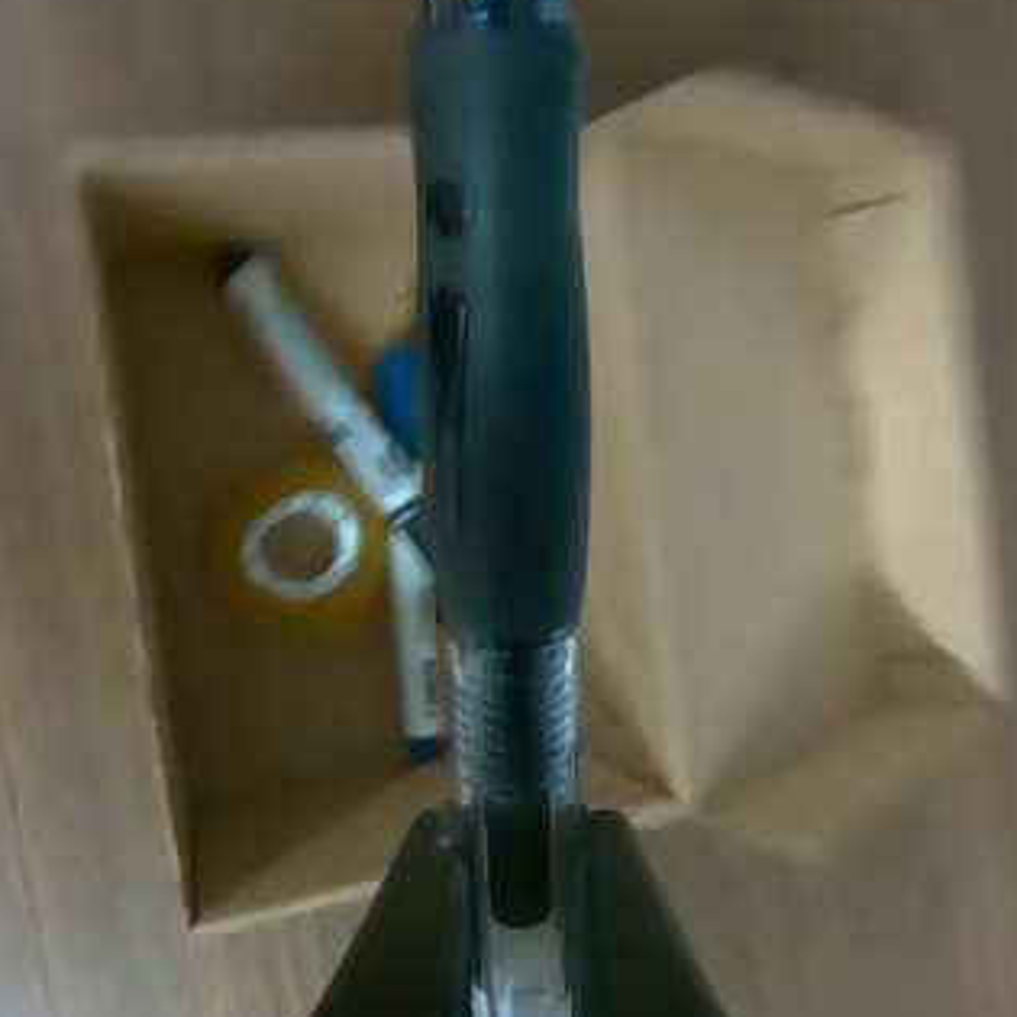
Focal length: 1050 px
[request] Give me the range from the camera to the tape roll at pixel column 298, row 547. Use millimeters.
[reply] Around 356 millimeters.
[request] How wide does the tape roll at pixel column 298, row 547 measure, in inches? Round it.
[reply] My estimate is 2 inches.
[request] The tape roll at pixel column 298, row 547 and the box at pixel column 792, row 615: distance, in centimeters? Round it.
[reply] My estimate is 17 centimeters.
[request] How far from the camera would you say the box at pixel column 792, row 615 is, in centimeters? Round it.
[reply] Approximately 34 centimeters.
